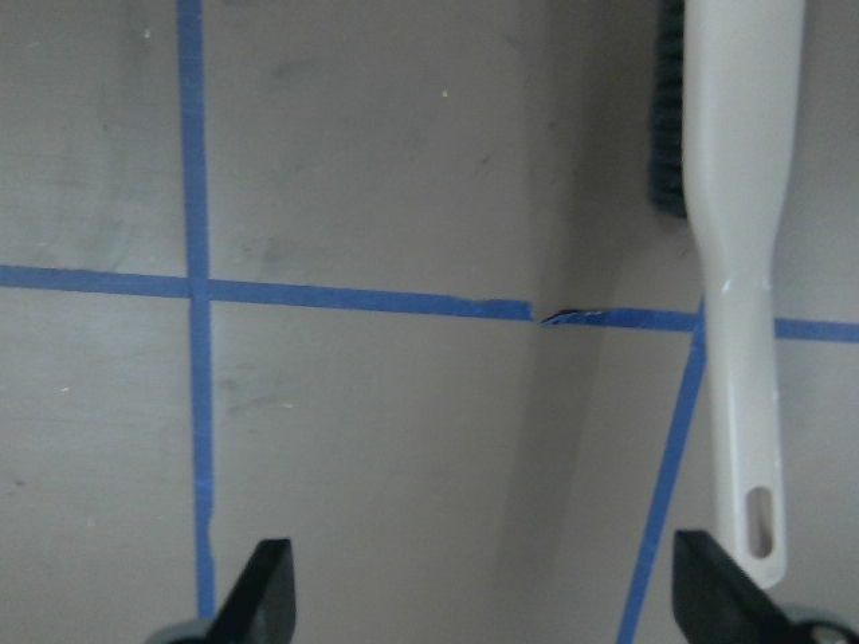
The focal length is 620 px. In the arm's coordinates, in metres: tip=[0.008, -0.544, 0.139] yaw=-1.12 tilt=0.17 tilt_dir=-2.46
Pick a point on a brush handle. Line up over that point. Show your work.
Brush handle: pixel (741, 43)
Where the gripper would land: (446, 364)
Gap right in the image ≈ 0.098 m
Gap up in the image ≈ 0.131 m
Image right, in the arm's axes = (cos(yaw), sin(yaw)) = (cos(-1.12), sin(-1.12)) = (0.436, -0.900)
Image up, in the arm's axes = (-sin(yaw), cos(yaw)) = (0.900, 0.436)
Move = gap right × image right + gap up × image up = 0.098 × (0.436, -0.900) + 0.131 × (0.900, 0.436) = (0.161, -0.031) m
Goal = tip + move = (0.008, -0.544) + (0.161, -0.031) = (0.169, -0.575) m
Distance to move = √(0.161² + (-0.031)²) = 0.164 m
Lined up before the move (within 0.02 m)? 0.164 ≥ 0.02, so no
